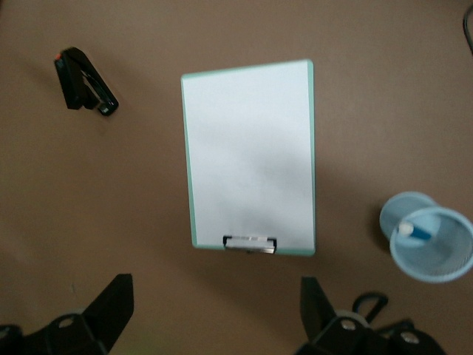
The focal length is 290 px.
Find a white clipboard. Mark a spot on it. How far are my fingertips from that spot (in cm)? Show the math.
Where the fingertips would meet: pixel (219, 282), depth ≈ 16.4 cm
White clipboard: pixel (248, 115), depth ≈ 46.9 cm
Forward = object depth - fingertip depth = 46.9 - 16.4 = 30.5 cm
Right of the fingertips ≈ 2.8 cm
Down from the fingertips ≈ -16.4 cm
Total distance = √(forward² + right² + down²) = √(30.5² + 2.8² + (-16.4)²) = 34.7 cm
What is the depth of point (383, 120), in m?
0.415
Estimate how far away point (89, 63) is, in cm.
54.1
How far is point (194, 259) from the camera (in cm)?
53.6
